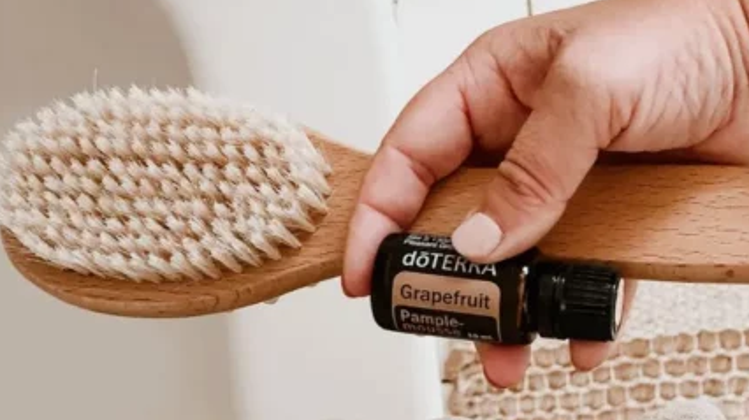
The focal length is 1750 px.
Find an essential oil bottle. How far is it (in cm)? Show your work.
Pixel: (491, 294)
Edges: (373, 282), (621, 308)
Apparent size = sqrt((621 - 373)^2 + (308 - 282)^2) = 249 px
Physical size ≈ 6.7 cm
Distance from the camera = focal length * physical size / apparent size = 1750 * 6.7 / 249 = 47.1 cm
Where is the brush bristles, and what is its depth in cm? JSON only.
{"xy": [159, 187], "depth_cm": 50.4}
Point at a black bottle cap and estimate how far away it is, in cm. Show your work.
Pixel: (577, 301)
Edges: (535, 287), (621, 313)
Apparent size = sqrt((621 - 535)^2 + (313 - 287)^2) = 90 px
Physical size ≈ 2.4 cm
Distance from the camera = focal length * physical size / apparent size = 1750 * 2.4 / 90 = 46.7 cm
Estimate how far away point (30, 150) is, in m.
0.514
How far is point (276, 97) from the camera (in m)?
0.590
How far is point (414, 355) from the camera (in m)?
0.581
